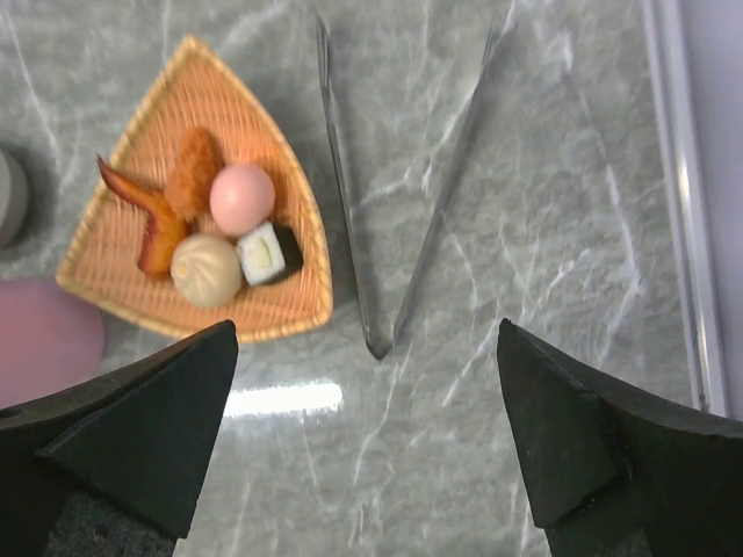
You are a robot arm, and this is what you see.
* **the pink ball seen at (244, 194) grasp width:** 2 inches
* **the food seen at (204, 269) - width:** 2 inches
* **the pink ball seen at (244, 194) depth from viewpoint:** 13 inches
